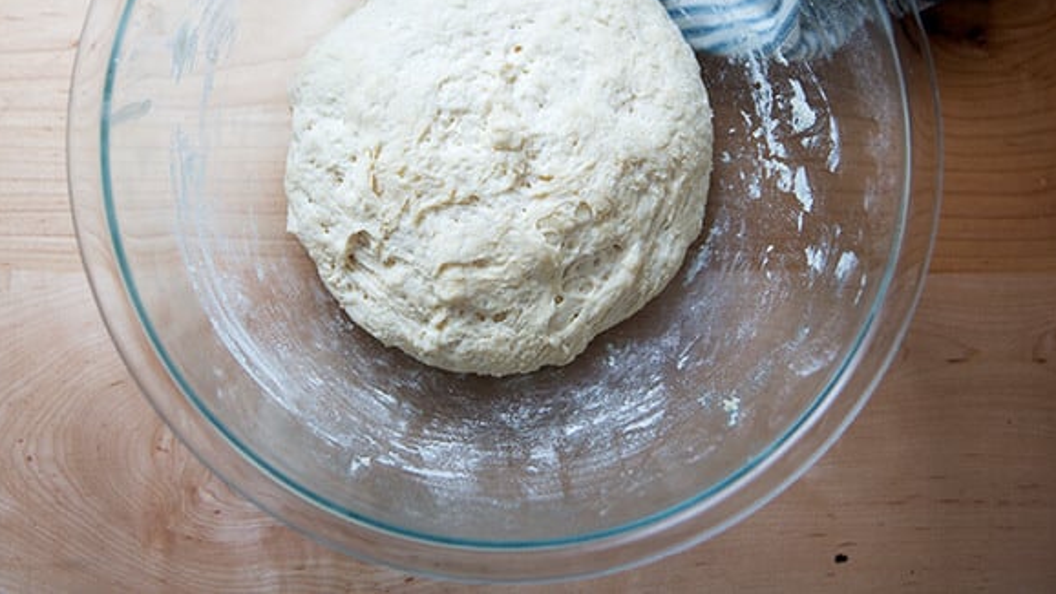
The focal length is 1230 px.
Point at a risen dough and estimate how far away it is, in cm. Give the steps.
Location: (497, 158)
Opposite edges: (337, 297), (665, 15)
Span in pixels = √((665 - 337)² + (297 - 15)²) = 433 px
Real span ≈ 15.0 cm
Depth = focal length × real span / span in pixels = 1230 × 15.0 / 433 = 42.6 cm
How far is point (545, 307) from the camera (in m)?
0.425
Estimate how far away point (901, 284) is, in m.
0.428
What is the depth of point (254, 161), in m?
0.462
